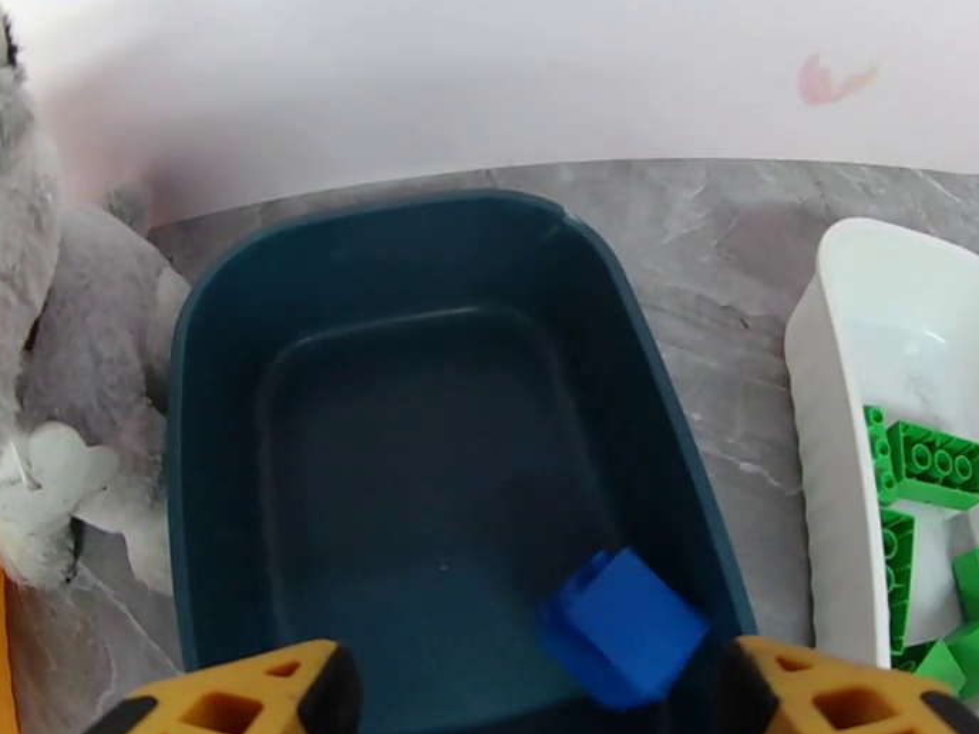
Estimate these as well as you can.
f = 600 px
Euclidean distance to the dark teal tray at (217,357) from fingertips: 17.4 centimetres
